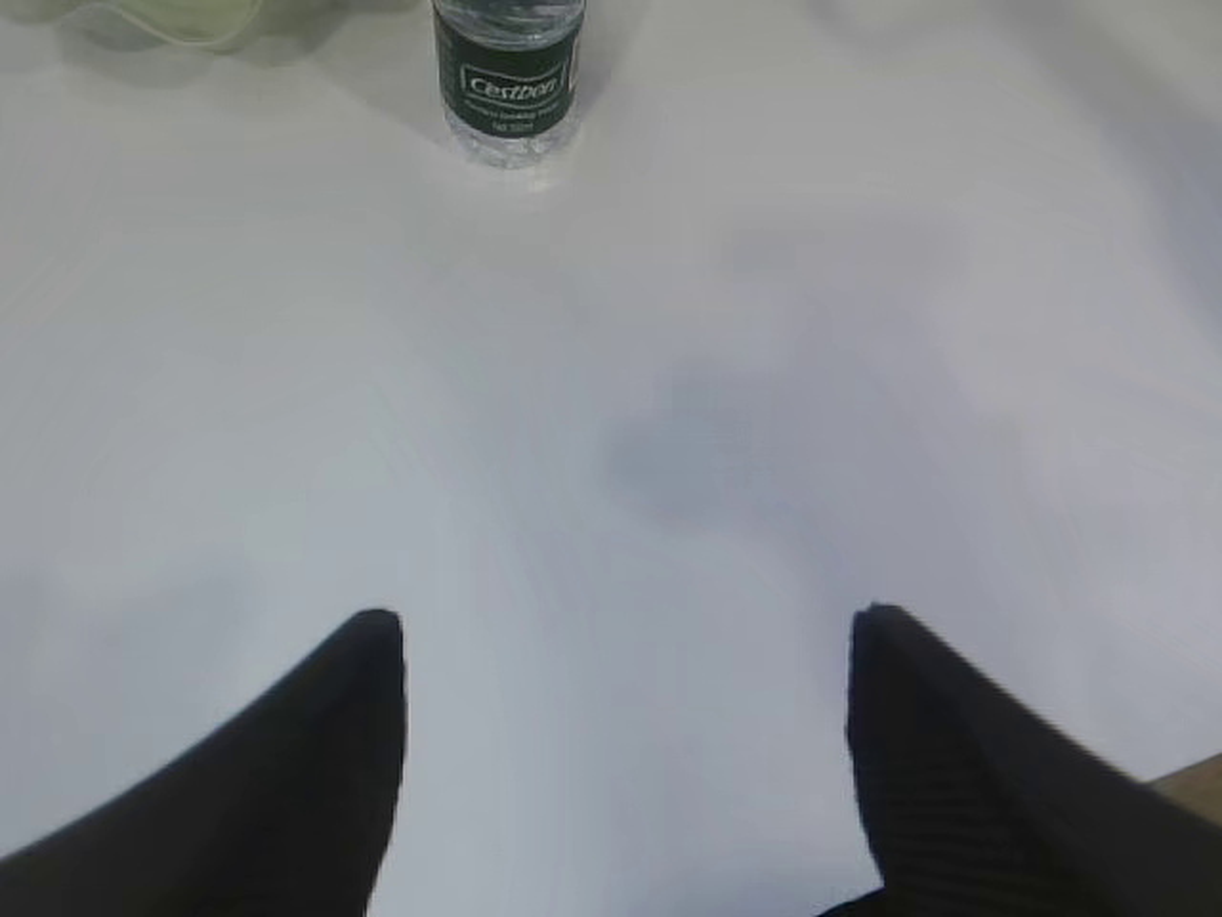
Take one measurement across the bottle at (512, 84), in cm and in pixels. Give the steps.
Real size ~ 5.5 cm
Endpoints: (442, 84), (575, 84)
Size in the image = 575 - 442 = 133 px
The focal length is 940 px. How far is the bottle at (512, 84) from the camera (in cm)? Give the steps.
Depth = focal length * real size / size in the image = 940 * 5.5 / 133 = 38.9 cm
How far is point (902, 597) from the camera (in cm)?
38.0
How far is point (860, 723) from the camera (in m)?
0.115
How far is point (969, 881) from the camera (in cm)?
8.4
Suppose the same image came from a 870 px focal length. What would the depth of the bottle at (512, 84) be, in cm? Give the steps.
Depth = focal length * real size / size in the image = 870 * 5.5 / 133 = 36.0 cm
